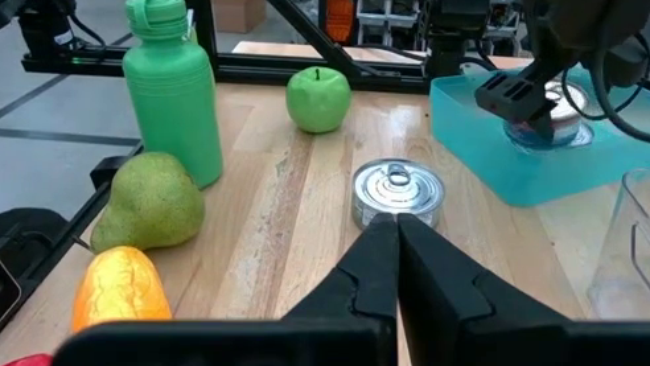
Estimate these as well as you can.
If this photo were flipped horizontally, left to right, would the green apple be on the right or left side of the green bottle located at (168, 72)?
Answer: left
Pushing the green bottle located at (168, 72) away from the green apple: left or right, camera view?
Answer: left
